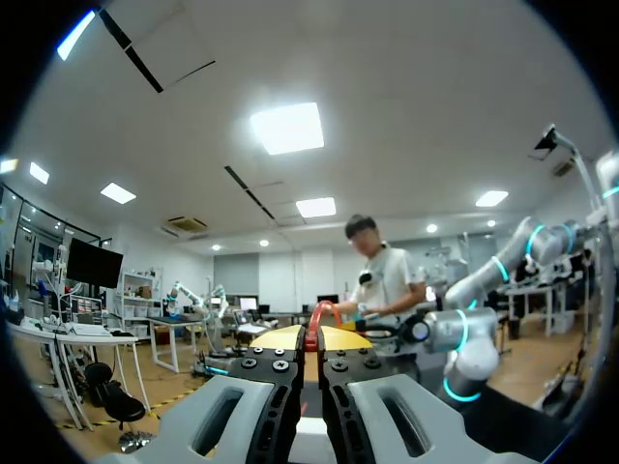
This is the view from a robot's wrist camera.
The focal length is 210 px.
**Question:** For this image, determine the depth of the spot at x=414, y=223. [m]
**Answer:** 4.189 m

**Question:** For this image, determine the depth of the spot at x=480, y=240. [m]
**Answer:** 4.786 m

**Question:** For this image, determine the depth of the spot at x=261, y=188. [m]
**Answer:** 2.758 m

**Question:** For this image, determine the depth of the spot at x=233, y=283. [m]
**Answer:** 5.330 m

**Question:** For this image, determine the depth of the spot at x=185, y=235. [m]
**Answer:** 4.208 m

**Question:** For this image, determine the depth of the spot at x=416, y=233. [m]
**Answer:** 4.789 m

